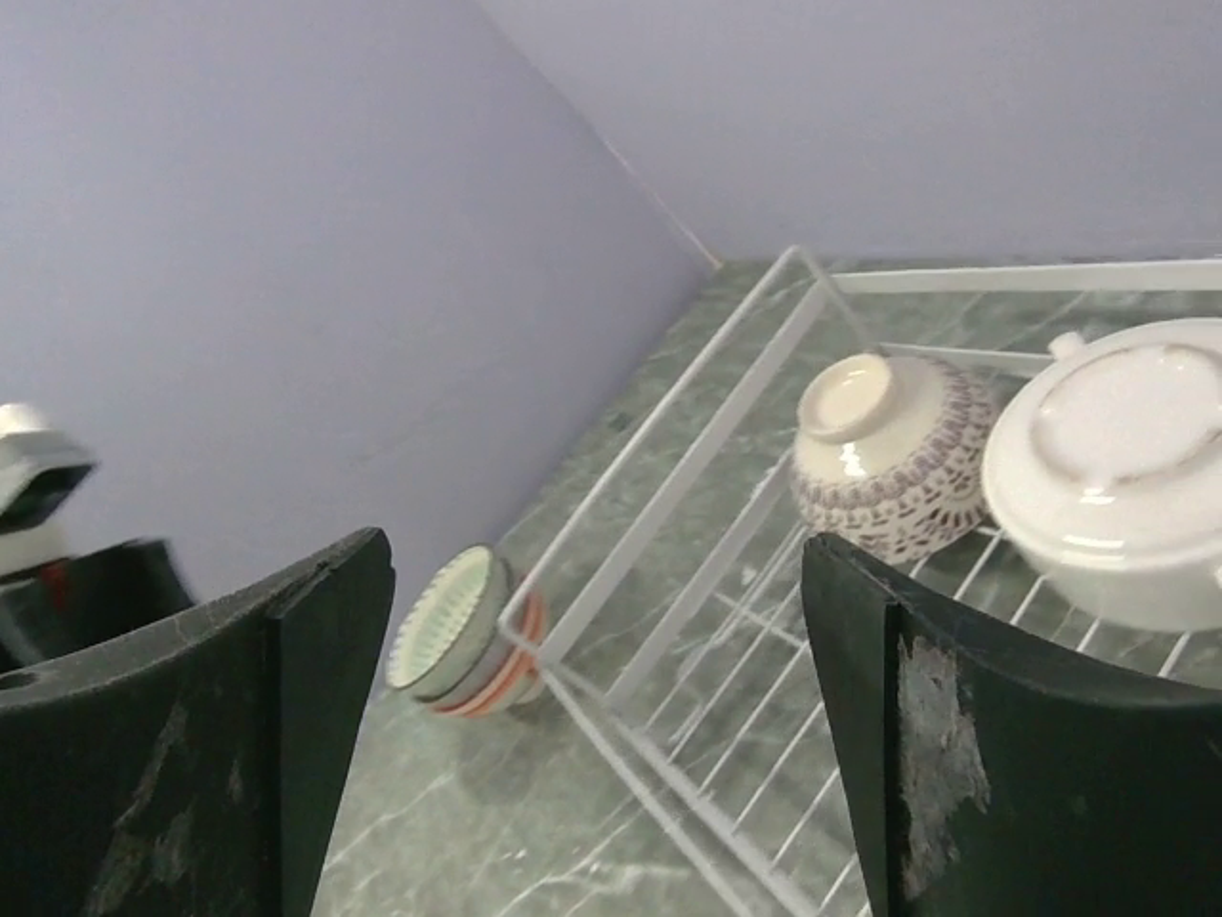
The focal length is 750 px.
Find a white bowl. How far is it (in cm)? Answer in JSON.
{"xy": [1104, 449], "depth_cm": 24.7}
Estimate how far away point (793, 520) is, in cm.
47.9
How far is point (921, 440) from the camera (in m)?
0.326
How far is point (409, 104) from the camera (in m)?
0.662
